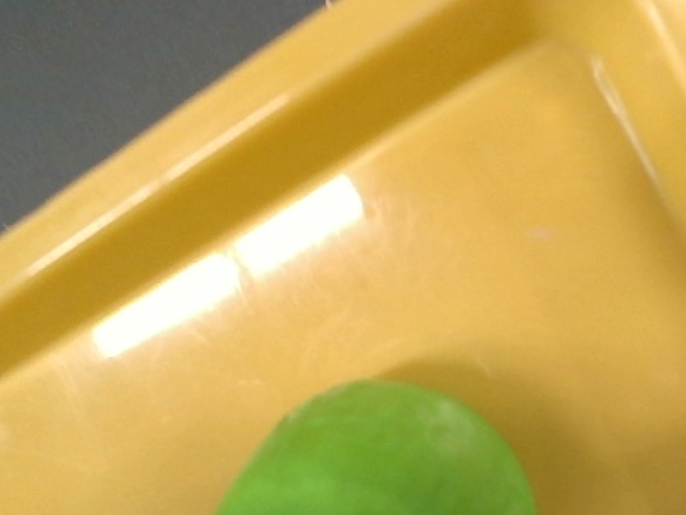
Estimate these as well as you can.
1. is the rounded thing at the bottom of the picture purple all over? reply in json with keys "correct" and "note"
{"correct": false, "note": "the rounded thing at the bottom is green, not purple"}
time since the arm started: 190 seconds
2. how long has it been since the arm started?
it's been 190 seconds since the arm started.
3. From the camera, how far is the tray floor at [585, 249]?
~16.5 centimeters
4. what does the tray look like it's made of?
shiny, hard plastic
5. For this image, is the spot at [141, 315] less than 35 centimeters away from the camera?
yes
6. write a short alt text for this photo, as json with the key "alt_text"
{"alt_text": "a rounded green object in a glossy yellow tray, with a dark grey surface in the top left corner"}
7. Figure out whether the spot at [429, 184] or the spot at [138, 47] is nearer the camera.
the spot at [429, 184]
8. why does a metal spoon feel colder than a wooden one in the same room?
metal conducts heat away from your hand faster than wood does.
